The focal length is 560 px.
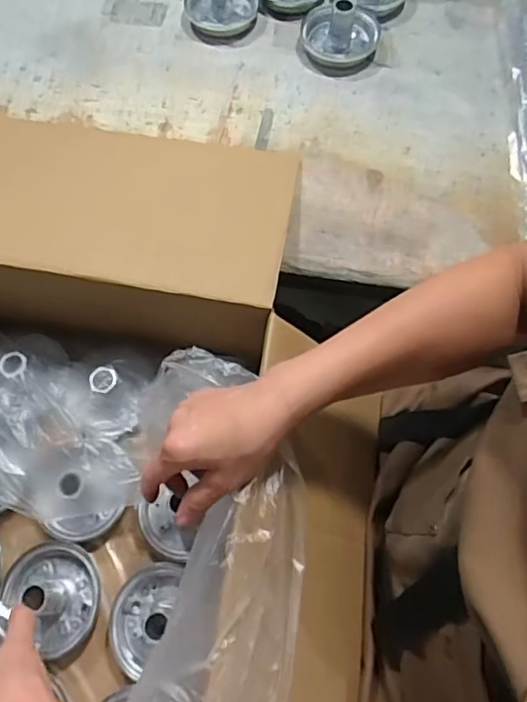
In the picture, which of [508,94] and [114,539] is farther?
[508,94]

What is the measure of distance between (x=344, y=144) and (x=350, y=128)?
0.084ft

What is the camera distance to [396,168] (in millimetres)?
617

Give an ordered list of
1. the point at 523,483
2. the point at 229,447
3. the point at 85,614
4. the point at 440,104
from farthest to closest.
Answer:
the point at 440,104 → the point at 85,614 → the point at 229,447 → the point at 523,483

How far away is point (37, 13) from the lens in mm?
704

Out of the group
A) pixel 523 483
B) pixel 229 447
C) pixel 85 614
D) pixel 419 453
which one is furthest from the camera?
pixel 419 453

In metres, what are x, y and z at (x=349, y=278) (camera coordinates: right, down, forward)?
(0.087, -0.075, 0.576)

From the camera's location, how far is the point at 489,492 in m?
0.38

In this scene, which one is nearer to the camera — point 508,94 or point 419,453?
point 419,453

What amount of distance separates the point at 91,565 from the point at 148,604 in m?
0.06

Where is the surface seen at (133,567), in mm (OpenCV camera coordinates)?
(-126, 206, 563)

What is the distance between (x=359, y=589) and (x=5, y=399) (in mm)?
385

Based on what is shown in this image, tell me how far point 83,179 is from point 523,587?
0.61 metres

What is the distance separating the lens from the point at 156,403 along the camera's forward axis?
1.655ft

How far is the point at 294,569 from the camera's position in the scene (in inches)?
18.00

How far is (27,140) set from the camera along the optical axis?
0.64 meters

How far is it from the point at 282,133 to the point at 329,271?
0.19 meters

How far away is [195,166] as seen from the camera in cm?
65.8

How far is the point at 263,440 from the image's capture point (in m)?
0.42

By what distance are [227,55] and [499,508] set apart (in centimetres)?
59.4

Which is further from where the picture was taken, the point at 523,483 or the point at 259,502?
the point at 259,502

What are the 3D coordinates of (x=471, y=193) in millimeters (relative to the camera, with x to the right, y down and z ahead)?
(225, -172, 608)

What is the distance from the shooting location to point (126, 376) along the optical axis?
0.58 m
